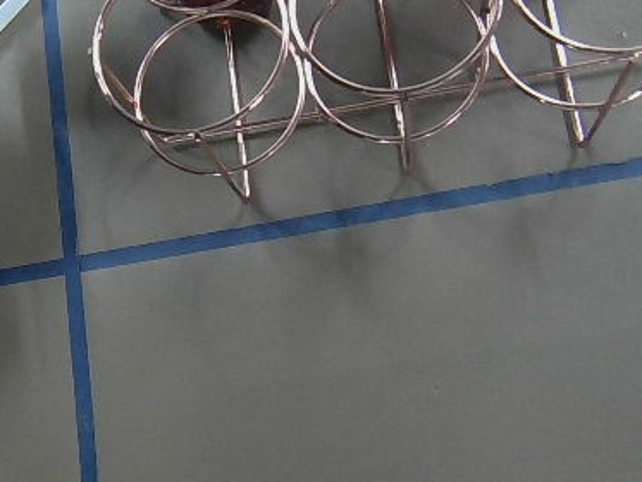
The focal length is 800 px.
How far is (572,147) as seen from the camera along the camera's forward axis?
43.1cm

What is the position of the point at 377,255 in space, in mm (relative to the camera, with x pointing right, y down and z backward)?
(30, 8, -429)

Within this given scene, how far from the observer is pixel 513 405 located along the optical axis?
40.6 centimetres

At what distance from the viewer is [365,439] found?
40.9 cm

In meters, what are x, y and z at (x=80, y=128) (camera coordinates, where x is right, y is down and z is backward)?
(-0.141, -0.067, -0.462)

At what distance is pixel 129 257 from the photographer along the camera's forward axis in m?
0.442

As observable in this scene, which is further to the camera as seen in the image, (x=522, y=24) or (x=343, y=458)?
(x=522, y=24)

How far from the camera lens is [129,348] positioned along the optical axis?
43.1 cm

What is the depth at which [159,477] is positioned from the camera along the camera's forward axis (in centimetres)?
41.5

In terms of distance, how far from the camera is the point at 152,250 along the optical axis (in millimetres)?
442

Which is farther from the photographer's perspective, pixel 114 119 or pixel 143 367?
pixel 114 119

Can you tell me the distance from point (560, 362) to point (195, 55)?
260 mm

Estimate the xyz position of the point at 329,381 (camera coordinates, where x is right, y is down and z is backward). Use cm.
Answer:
(0.4, 7.3, -41.7)

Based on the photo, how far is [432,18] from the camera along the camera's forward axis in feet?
1.492

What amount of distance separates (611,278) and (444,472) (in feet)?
0.419

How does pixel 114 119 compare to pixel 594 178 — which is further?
pixel 114 119

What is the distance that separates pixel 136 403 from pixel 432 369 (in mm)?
158

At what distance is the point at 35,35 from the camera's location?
477 mm

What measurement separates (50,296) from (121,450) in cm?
9.6

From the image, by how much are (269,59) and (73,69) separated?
11.9 centimetres
